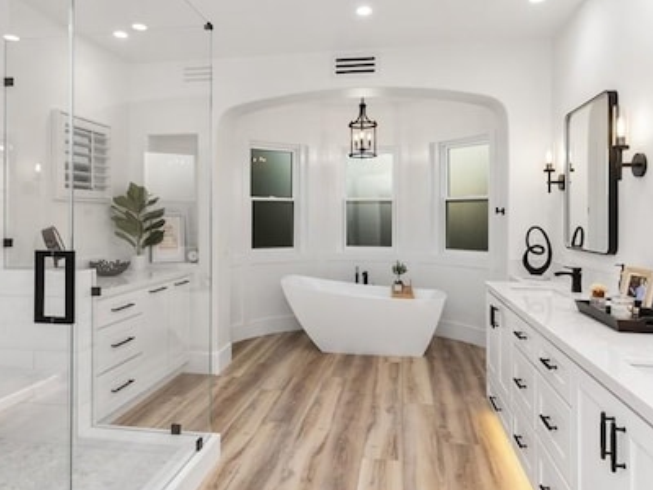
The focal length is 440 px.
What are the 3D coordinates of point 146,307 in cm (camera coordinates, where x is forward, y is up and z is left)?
(279, -38, 113)

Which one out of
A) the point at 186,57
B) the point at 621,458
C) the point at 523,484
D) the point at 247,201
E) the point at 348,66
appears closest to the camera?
the point at 621,458

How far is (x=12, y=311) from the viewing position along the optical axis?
263 cm

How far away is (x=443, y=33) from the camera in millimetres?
3434

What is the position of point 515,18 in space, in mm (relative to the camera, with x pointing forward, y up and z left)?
(3185, 1678, -1390)

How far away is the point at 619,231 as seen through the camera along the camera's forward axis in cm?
258

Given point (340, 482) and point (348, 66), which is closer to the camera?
point (340, 482)

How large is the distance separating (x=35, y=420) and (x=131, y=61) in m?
2.19

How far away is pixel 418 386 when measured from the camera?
146 inches

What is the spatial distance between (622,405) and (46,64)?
10.7ft

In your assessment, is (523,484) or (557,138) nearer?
(523,484)

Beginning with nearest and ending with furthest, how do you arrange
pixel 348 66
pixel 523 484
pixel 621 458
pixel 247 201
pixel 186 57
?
pixel 621 458 < pixel 523 484 < pixel 186 57 < pixel 348 66 < pixel 247 201

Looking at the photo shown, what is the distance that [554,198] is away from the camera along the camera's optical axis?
11.6 feet

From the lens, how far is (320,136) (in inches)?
214

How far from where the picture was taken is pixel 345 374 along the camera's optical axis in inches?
156

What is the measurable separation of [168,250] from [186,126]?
0.86 meters

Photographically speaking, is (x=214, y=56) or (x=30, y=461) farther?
(x=214, y=56)

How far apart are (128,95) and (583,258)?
3148 millimetres

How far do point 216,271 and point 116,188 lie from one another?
165 cm

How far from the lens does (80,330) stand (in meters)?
2.48

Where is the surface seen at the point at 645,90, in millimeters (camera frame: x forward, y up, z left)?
(2264, 804, -1647)

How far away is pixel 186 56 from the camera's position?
3.02 m

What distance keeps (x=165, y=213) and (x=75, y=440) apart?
4.40 ft
